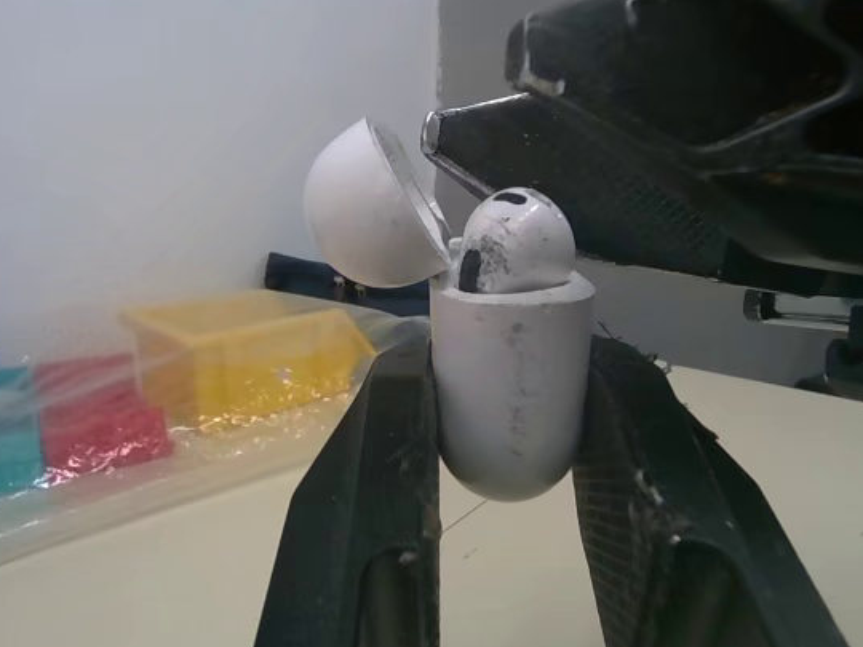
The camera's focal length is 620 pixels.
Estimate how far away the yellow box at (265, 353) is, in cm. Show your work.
Real size ≈ 18.9 cm
Edge pixels: (140, 373), (364, 338)
Size in the image = √((364 - 140)² + (373 - 338)²) = 227 px
Depth = focal length × real size / size in the image = 620 × 18.9 / 227 = 51.6 cm
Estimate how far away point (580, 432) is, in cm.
7.8
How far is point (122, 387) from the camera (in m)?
0.435
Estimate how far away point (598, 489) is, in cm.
7.3
